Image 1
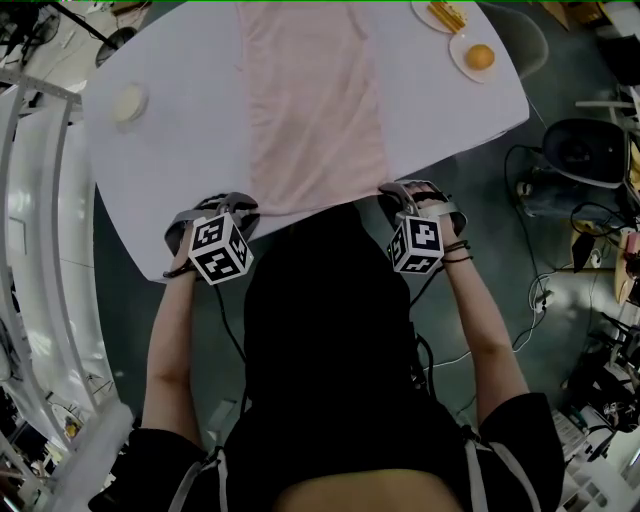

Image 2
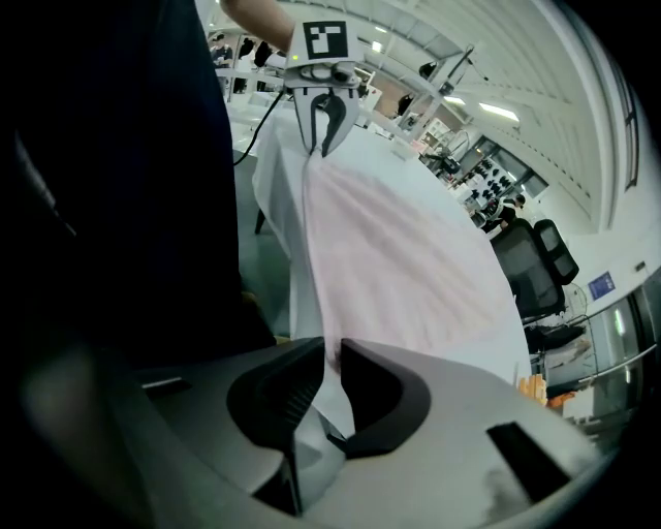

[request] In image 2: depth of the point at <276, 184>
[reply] 20.2 cm
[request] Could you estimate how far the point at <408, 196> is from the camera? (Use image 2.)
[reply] 28.9 cm
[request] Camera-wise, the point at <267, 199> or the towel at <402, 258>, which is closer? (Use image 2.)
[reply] the towel at <402, 258>
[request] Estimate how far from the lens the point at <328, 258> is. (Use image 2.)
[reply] 14.6 cm
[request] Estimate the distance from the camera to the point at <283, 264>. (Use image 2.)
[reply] 92.4 cm
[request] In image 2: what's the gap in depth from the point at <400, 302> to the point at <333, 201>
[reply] 3.9 cm
